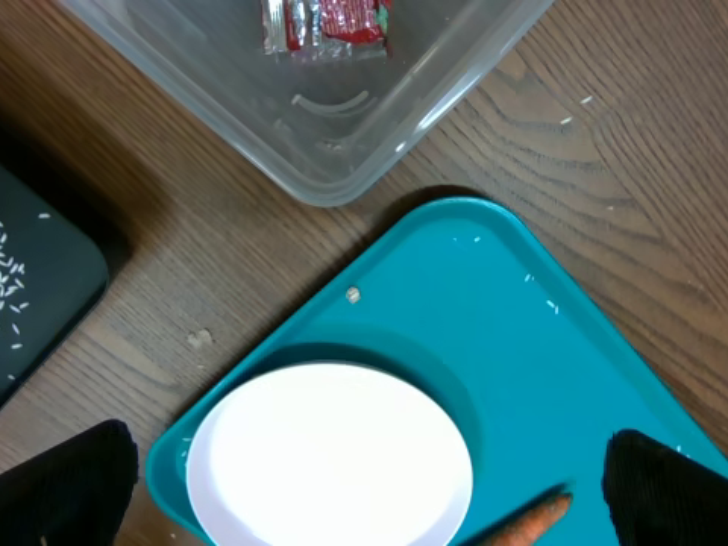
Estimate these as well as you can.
distance the point at column 310, row 425 and the point at column 185, row 270
Measure in m. Answer in JSON.
Answer: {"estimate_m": 0.126}
In this picture, how far from the camera is the point at column 534, row 464? Measure in m. Answer in JSON.
Answer: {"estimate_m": 0.344}
Depth estimate for the point at column 310, row 425, please. Measure in m. Answer in JSON.
Answer: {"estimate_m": 0.322}
How far away does the point at column 185, row 270 sit from the point where this was shot? Measure in m. Answer in JSON.
Answer: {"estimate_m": 0.298}
